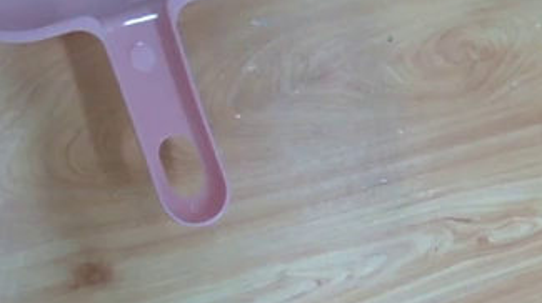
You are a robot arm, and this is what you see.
Would lifting the handle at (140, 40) straight up in the picture leave it on the left side of the image?
A. no
B. yes
-> B
Would a gripper entering from the right border of the photo reach the handle sooner than one entering from the left border?
A. no
B. yes
-> A
